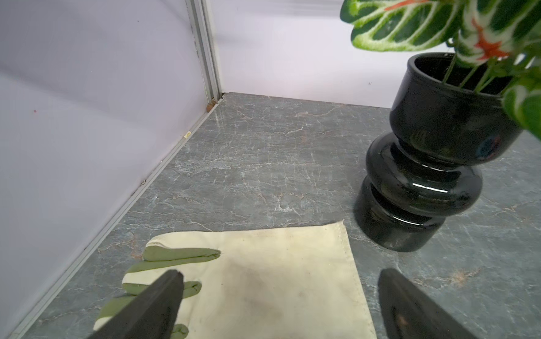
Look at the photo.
Question: Can you estimate how far the spot at pixel (x=103, y=7) is from the spot at pixel (x=348, y=218)?
(A) 0.10m
(B) 0.43m
(C) 0.20m
Answer: B

Question: what is distance between the spot at pixel (x=218, y=157) and the spot at pixel (x=449, y=237)
(A) 0.51m
(B) 0.35m
Answer: B

Question: Estimate the distance between the camera and the spot at pixel (x=433, y=326).
(A) 0.06m
(B) 0.04m
Answer: A

Question: What distance is the spot at pixel (x=218, y=157) from the camera at?
(A) 1.01m
(B) 0.22m
(C) 0.61m
(D) 0.37m
Answer: D

